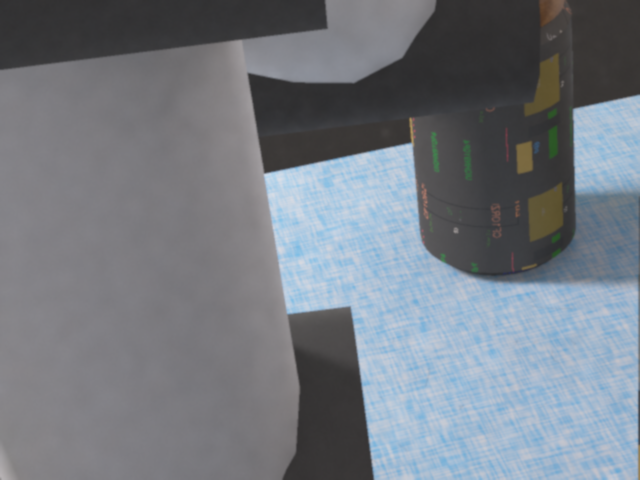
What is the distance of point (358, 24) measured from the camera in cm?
42.3

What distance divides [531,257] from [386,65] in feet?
0.976

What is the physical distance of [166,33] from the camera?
0.799 feet

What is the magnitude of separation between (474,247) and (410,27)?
309 millimetres

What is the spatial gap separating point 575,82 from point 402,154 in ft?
1.219

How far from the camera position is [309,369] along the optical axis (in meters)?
0.411

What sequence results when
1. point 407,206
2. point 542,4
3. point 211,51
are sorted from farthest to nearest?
point 407,206 > point 542,4 > point 211,51

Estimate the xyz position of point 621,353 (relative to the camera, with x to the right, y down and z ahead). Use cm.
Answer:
(13.7, 5.1, 72.9)

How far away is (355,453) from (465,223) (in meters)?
0.382

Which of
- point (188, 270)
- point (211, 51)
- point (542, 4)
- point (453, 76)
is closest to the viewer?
point (211, 51)

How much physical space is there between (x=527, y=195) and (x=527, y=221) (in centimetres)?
1.5

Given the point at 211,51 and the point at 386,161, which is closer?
the point at 211,51

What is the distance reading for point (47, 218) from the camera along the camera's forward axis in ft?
0.931

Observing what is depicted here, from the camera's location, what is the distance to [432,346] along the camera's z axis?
0.748m

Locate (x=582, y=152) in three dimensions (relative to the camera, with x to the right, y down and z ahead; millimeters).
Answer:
(143, -48, 876)

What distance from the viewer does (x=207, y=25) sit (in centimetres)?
24.3

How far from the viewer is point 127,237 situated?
0.963 feet

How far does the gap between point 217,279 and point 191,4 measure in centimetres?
9.5

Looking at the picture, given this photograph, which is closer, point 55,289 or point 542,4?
point 55,289

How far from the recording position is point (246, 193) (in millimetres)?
319

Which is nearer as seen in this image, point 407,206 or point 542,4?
point 542,4

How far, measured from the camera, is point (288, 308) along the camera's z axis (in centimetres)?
78.5

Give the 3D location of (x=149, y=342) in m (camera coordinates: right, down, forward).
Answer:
(-0.034, 0.020, 0.318)
